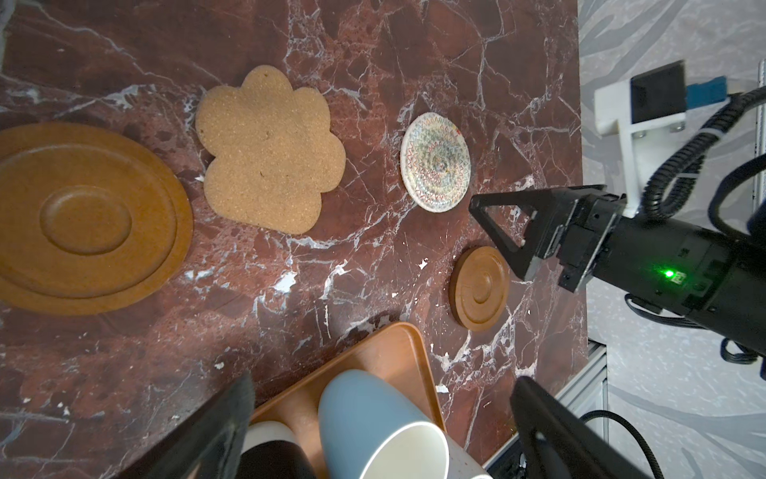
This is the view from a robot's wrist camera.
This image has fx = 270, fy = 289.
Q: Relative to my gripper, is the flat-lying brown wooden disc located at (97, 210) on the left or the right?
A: left
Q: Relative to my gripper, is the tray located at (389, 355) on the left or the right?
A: right
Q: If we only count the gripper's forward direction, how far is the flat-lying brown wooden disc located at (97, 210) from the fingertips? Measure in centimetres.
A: 10.1
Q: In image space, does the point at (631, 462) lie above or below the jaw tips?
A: below
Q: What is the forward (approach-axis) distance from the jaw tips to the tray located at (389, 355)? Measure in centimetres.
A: 15.1
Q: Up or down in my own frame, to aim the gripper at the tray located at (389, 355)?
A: down
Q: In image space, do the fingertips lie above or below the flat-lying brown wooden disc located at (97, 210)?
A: below
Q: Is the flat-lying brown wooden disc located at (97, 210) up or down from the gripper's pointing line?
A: up
